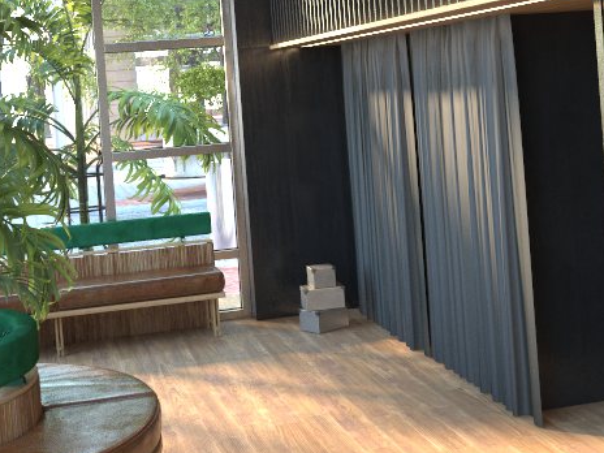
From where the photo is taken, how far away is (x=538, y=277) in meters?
5.96

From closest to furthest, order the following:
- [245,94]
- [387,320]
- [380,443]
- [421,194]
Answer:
[380,443], [421,194], [387,320], [245,94]

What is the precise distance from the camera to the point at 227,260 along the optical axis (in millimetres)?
8962

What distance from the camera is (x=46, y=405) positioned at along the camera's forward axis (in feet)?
16.7

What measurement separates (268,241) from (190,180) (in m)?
0.76

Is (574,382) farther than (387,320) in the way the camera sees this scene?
No

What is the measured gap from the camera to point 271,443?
19.3ft

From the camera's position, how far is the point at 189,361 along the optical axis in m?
7.72

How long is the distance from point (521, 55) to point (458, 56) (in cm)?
46

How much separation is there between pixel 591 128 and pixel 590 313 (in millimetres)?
955

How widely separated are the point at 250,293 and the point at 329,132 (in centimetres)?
137

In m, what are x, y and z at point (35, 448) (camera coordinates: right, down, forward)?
(-0.99, 0.82, 4.48)

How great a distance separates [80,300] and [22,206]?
259 centimetres

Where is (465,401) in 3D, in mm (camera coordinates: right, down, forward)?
(875, 923, 6307)

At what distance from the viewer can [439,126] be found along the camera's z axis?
6.70 m

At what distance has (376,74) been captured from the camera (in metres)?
7.67

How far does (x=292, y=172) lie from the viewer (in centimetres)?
877

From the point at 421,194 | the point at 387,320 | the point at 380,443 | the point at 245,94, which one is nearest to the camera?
the point at 380,443

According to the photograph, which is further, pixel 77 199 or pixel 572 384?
pixel 77 199

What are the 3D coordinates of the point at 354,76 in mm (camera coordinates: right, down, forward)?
(381, -1088, 8311)

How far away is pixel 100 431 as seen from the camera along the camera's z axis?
4.62 metres

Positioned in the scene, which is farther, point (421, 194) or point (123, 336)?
point (123, 336)

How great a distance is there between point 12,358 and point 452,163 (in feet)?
9.39
